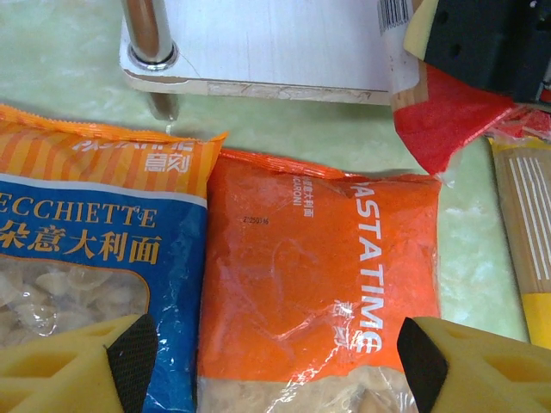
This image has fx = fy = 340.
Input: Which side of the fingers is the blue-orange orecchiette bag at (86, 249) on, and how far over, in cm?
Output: 10.9 to the left
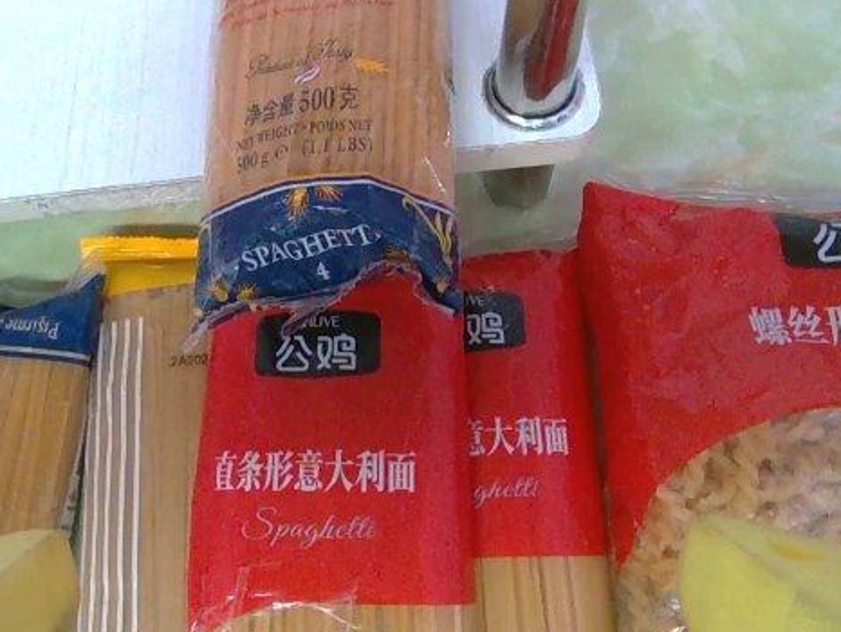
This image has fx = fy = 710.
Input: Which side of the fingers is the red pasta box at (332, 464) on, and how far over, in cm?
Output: 1.1 to the left
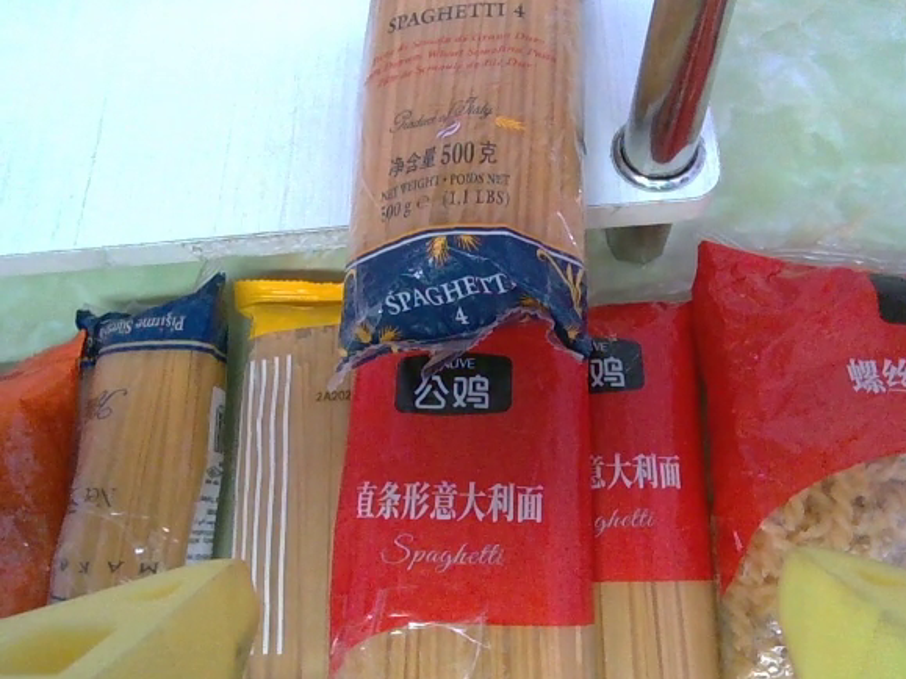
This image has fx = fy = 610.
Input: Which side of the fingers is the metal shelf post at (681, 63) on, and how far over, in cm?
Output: 4.4 to the right
